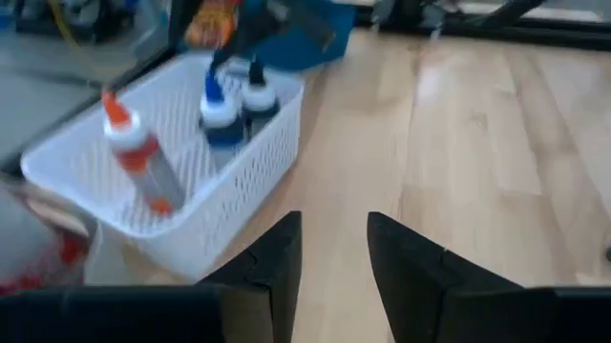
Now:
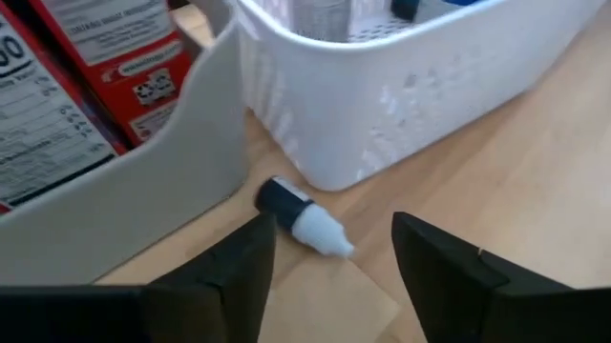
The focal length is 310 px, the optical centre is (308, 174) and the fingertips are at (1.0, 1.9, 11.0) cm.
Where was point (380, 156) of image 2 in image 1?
[219, 243]
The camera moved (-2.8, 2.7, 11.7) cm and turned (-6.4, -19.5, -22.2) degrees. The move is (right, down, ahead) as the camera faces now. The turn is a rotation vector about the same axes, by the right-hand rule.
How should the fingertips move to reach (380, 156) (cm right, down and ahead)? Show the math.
Match in image 1: (219, 243)
Lens distortion: small
Corrected for the turn = (219, 243) rotated by (6.4, 19.5, 22.2) degrees = (313, 189)
Shift in x = 313 - 380 = -67 px
Pixels from centre = 313 - 308 = 5 px
Depth = (focal length × move right - pixels from centre × move ahead) / shift = (310 × (-2.8) - 5 × 11.7) / (-67) = (-868 - 58.5) / (-67) = -926.5 / (-67) = 13.8 cm
Right of the camera = (x - centre x) × depth / focal length = (380 - 308) × 13.8 / 310 = 3.2 cm
Down from the camera = (y - centre y) × depth / focal length = (156 - 174) × 13.8 / 310 = -0.8 cm
From the fingertips = (right, down, depth) - fingertips = (3.2, -0.8, 13.8) - (1.0, 1.9, 11.0) = (2.2, -2.7, 2.8) cm
If I closed now, would that point be between the fingertips? no
